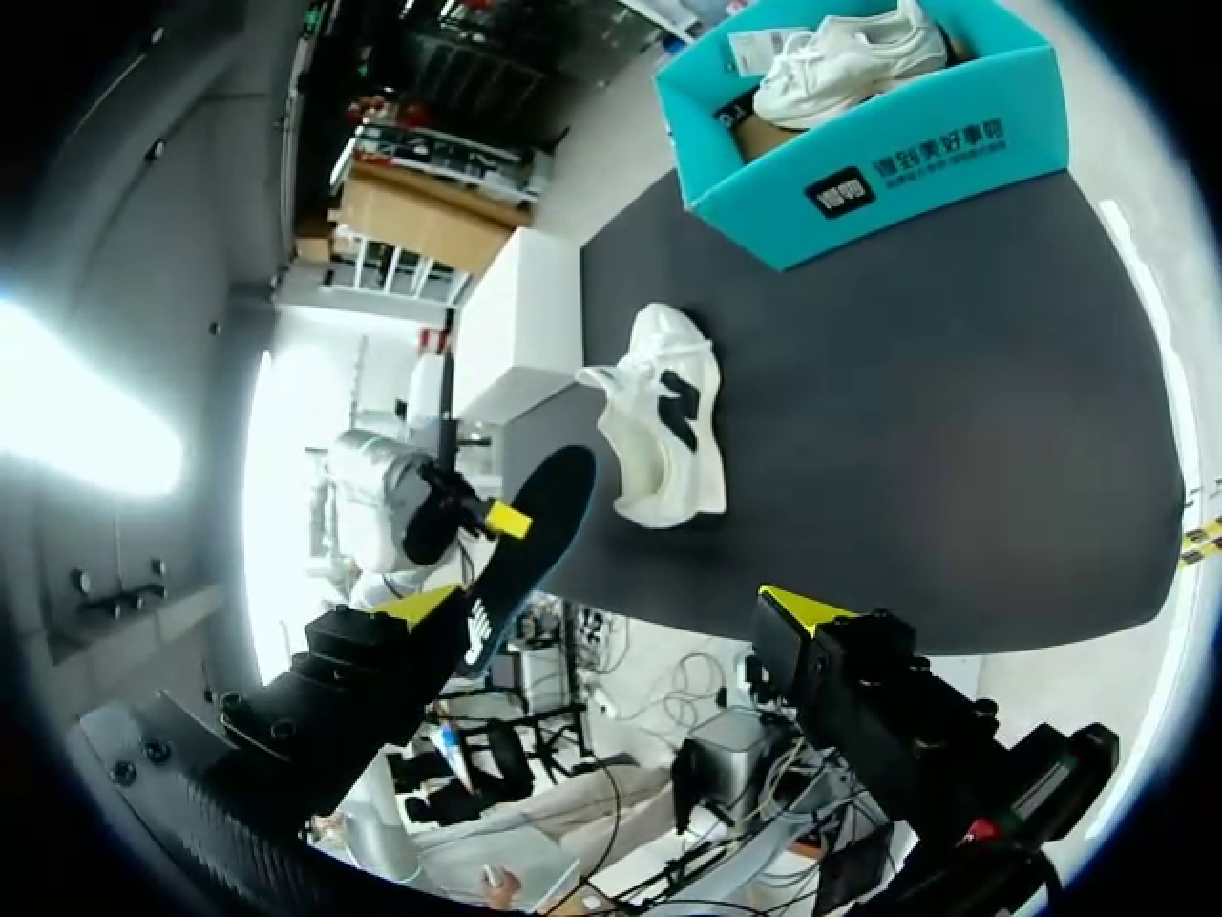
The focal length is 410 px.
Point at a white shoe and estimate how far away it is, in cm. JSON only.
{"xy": [655, 421], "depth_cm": 43.1}
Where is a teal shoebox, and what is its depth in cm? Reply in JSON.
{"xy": [850, 195], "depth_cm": 26.2}
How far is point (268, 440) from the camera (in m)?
3.230
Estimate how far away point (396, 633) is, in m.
0.070
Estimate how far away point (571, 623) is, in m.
2.023
